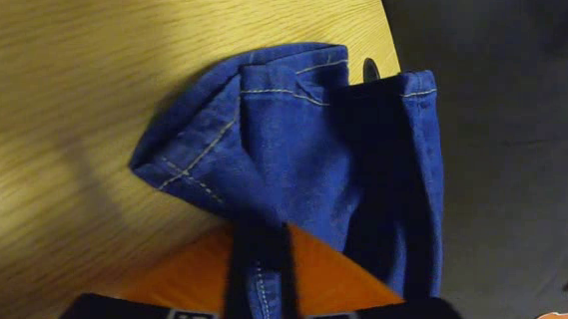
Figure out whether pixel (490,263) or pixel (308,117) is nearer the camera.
pixel (308,117)
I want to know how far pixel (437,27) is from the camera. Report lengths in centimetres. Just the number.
36.7
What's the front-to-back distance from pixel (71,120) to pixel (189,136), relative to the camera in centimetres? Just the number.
3.2
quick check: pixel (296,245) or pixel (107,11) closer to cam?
pixel (107,11)
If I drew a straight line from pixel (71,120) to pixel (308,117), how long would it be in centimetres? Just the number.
12.5
